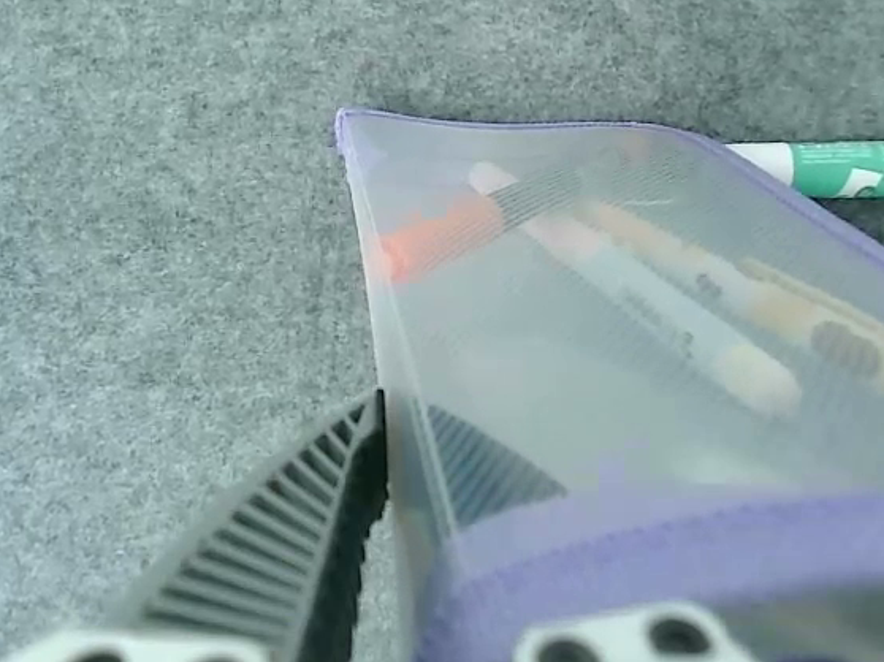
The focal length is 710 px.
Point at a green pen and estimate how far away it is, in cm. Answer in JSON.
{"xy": [851, 168], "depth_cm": 24.5}
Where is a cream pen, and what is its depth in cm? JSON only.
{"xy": [653, 304], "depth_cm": 19.5}
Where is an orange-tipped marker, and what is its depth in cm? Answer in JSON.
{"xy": [439, 233], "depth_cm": 21.1}
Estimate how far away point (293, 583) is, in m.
0.088
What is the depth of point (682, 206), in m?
0.224
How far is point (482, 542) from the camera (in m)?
0.098
